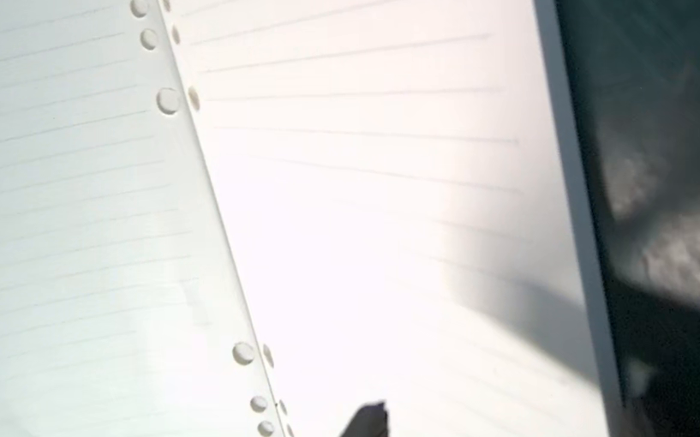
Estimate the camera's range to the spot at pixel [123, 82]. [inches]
The depth is 8.0 in.
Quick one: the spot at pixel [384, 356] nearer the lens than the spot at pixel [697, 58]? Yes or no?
no
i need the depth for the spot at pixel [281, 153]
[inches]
About 6.4 in.
